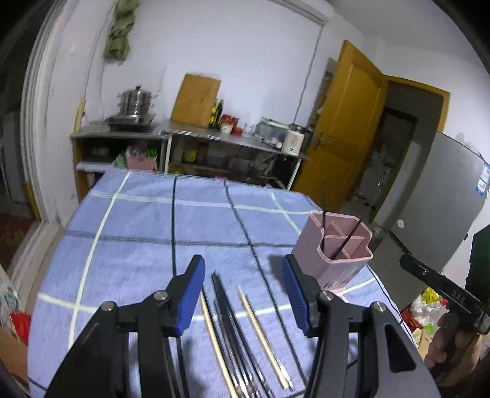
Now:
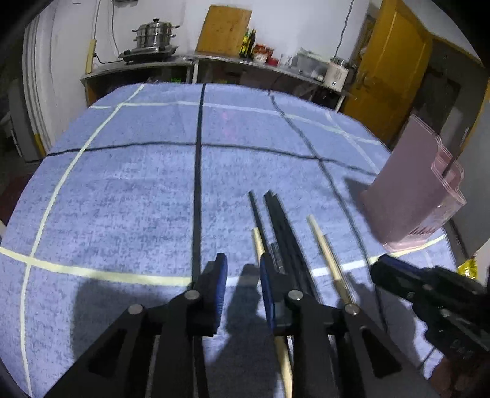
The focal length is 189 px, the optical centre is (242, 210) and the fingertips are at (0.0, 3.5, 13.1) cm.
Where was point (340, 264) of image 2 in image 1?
[254, 311]
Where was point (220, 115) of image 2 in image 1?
[186, 213]
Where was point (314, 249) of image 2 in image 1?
[238, 303]
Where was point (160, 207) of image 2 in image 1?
[156, 282]
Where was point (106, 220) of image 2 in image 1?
[126, 288]
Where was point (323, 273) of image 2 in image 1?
[243, 315]
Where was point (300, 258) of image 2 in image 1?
[229, 308]
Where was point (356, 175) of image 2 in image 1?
[281, 251]
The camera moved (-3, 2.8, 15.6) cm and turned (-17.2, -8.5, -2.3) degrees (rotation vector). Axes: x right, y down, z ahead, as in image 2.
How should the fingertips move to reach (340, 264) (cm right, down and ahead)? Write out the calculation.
In image 1: (254, 311)
Lens distortion: too large to triangulate
Estimated depth ≈ 15.0 cm
Right of the camera ≈ 8.9 cm
Down from the camera ≈ 5.0 cm
Offset = (right, down, depth) − fingertips = (8.9, 5.0, 15.0) − (0.0, 3.5, 13.1) = (8.9, 1.5, 1.9) cm
Would the fingertips close on that exact spot? no
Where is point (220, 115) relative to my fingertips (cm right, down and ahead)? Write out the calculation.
In image 1: (186, 213)
Lens distortion: too large to triangulate
Estimated depth ≈ 28.1 cm
Right of the camera ≈ -3.5 cm
Down from the camera ≈ -15.6 cm
Offset = (right, down, depth) − fingertips = (-3.5, -15.6, 28.1) − (0.0, 3.5, 13.1) = (-3.5, -19.1, 15.0) cm
Would the fingertips close on that exact spot? no
